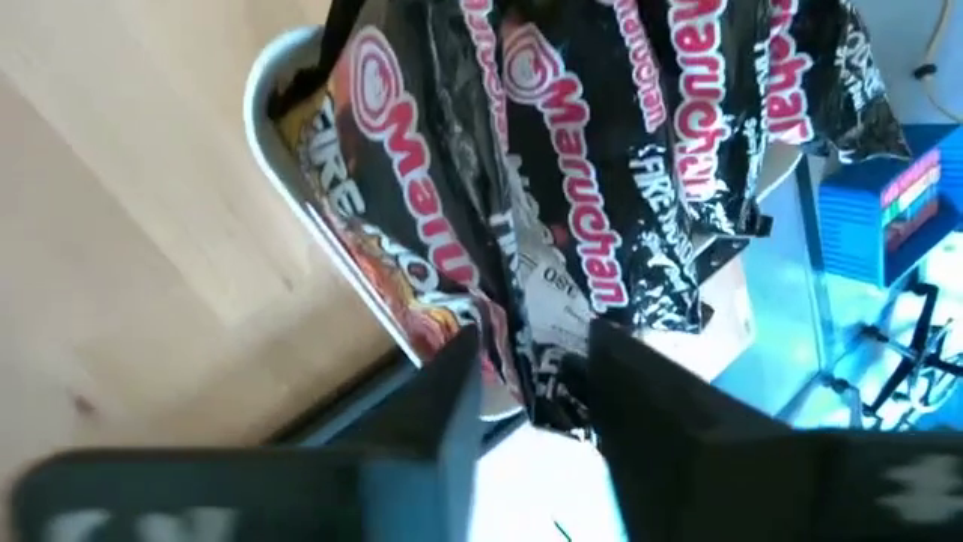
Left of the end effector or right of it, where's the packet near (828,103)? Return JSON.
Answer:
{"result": "right"}
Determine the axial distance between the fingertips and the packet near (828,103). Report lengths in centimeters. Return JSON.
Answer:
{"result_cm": 7.0}
